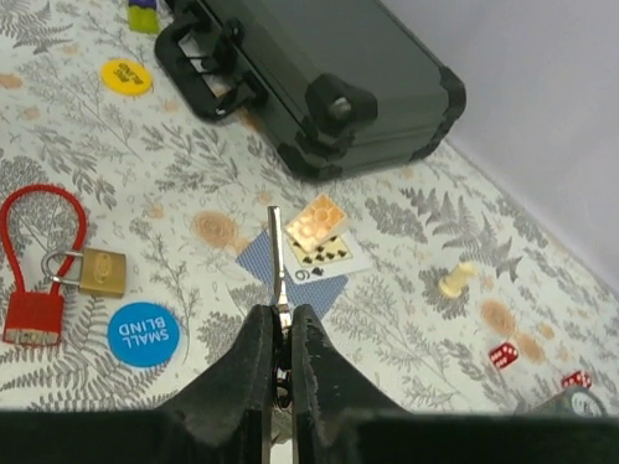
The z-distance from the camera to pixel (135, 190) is 17.9 in.
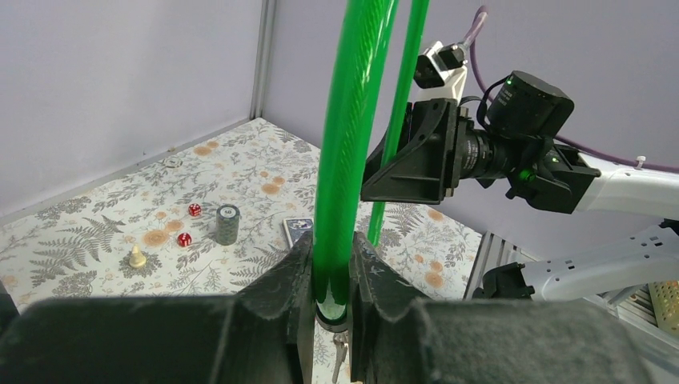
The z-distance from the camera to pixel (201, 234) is 25.0 in.
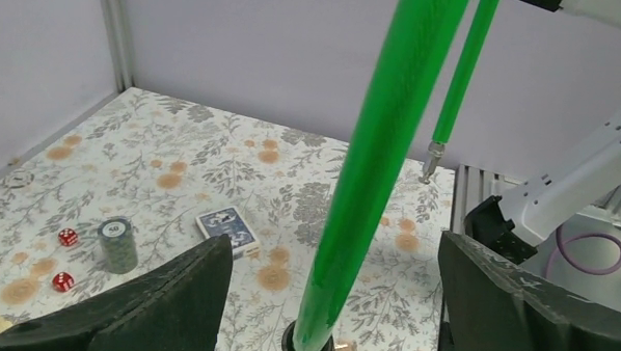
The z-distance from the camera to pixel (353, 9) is 30.3 in.
